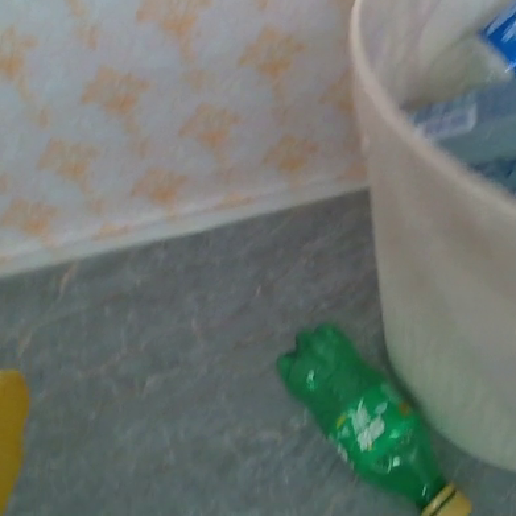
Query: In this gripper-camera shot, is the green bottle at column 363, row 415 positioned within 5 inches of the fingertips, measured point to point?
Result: No
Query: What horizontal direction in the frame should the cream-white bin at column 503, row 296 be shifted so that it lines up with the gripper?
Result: Left
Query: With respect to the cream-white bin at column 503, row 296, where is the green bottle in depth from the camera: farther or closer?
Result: Farther
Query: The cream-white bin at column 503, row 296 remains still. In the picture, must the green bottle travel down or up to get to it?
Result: Up
